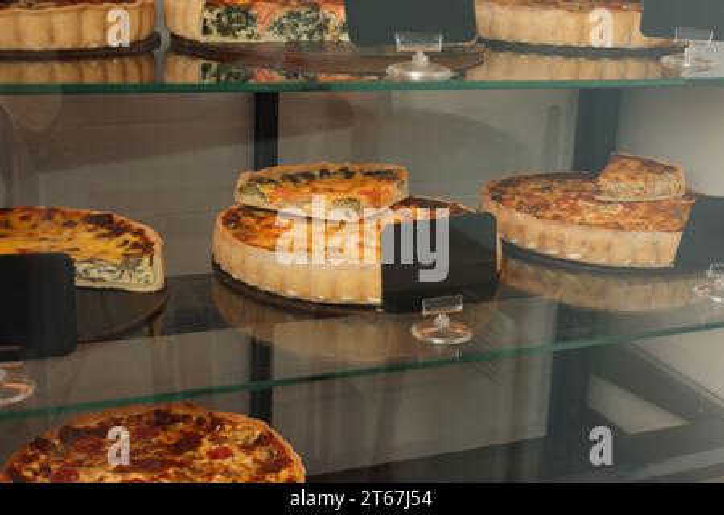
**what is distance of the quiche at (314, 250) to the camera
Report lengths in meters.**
1.412 m

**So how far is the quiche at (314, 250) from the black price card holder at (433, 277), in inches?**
4.4 in

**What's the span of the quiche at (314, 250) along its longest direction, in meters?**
0.237 m

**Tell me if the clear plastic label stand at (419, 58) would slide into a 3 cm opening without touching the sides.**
no

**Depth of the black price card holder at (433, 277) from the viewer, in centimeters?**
140.6 cm

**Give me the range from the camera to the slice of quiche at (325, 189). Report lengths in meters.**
1.479 m

